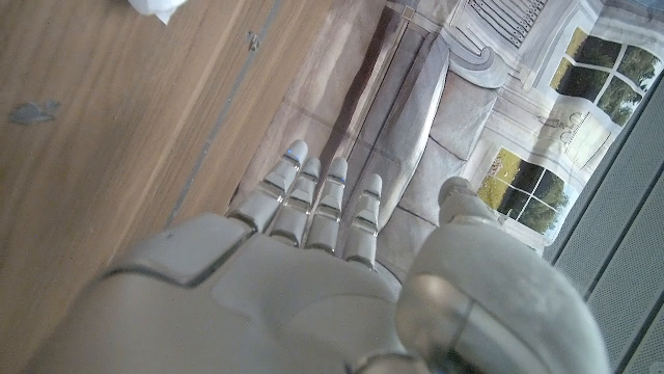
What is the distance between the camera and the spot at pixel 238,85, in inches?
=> 13.4 in.
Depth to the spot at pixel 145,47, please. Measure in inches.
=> 6.9 in.
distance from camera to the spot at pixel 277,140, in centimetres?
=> 60.3 cm.
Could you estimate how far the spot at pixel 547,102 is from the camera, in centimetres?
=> 62.7 cm.
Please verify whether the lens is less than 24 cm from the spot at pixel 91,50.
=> Yes.
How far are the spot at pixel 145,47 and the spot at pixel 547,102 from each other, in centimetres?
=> 86.2 cm.
